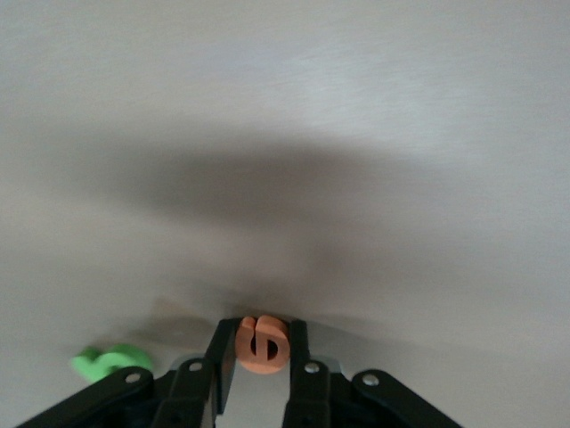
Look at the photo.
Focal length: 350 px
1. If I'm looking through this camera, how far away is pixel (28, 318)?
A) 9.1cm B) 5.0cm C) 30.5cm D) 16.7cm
D
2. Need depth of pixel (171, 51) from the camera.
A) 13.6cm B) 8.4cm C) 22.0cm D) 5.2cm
A
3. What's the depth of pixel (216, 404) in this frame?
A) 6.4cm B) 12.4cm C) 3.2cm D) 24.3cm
B
